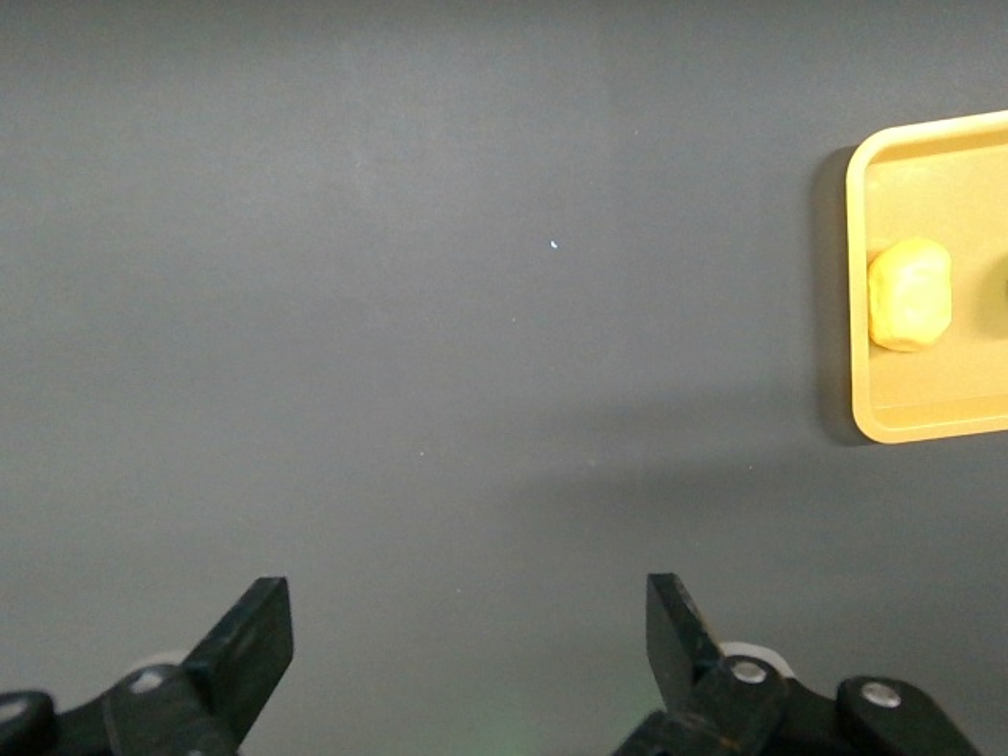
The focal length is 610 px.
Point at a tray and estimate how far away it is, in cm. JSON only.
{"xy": [922, 180], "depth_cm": 51.1}
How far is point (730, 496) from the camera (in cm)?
57.3
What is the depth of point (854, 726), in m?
0.093
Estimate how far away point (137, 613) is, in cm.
61.5
